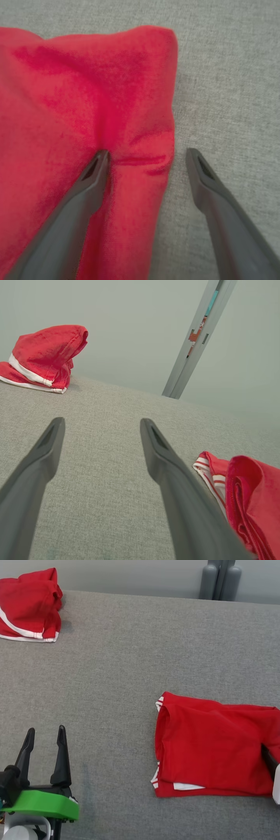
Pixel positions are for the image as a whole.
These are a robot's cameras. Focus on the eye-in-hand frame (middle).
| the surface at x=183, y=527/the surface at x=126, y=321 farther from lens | The surface at x=126, y=321 |
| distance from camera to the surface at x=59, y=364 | 13.2 in |
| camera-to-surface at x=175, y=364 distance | 29.3 in |
